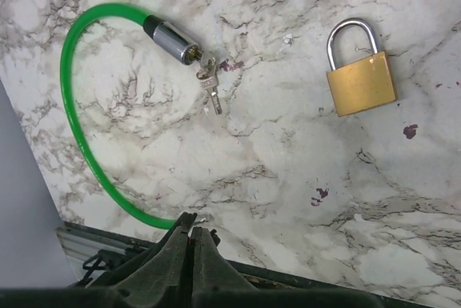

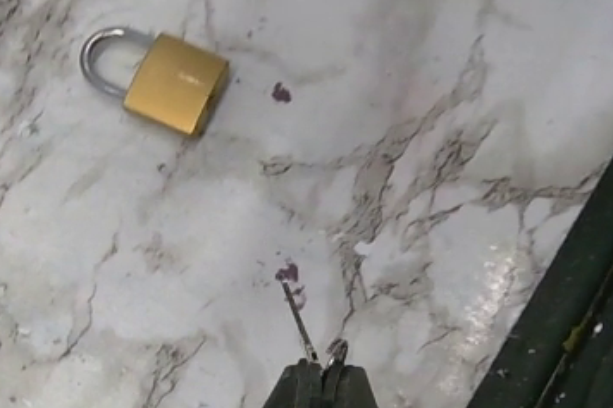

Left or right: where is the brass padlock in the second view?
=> left
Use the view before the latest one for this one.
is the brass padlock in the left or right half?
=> right
